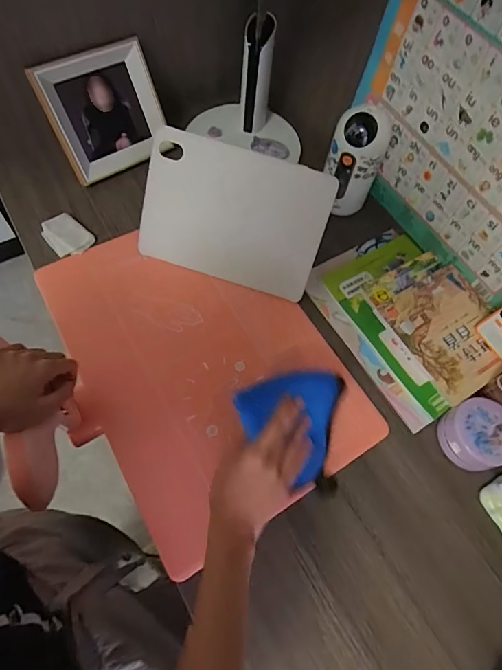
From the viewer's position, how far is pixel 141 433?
54.8 centimetres

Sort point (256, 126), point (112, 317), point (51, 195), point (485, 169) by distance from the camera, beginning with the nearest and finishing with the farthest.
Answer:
point (485, 169) → point (112, 317) → point (51, 195) → point (256, 126)

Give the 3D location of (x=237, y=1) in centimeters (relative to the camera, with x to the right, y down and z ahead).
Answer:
(-2.4, -63.4, 75.3)

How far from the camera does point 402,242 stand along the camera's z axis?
69.1 cm

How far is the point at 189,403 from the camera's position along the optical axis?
0.559 m

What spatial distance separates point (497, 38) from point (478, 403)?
1.403ft

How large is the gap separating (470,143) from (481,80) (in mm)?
73

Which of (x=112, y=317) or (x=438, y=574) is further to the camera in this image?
(x=112, y=317)

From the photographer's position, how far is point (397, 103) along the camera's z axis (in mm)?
600

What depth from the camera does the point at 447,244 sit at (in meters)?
0.634

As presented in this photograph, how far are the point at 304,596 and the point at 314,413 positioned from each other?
0.203 metres

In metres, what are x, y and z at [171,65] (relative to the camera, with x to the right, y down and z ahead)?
(-0.179, -0.608, 0.907)

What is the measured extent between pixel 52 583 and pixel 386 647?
34.9 cm

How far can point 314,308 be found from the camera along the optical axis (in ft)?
2.089

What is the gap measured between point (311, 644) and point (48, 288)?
0.558 m

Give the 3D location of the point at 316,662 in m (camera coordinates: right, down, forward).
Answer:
(0.070, 0.340, 0.463)

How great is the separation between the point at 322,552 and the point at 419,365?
0.276 metres

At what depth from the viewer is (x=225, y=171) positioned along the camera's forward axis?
58.3 centimetres

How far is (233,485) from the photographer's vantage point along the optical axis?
415mm

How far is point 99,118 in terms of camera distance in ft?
2.202

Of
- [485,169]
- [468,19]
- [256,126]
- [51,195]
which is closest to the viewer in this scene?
[468,19]

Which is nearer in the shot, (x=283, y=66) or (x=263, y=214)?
(x=263, y=214)
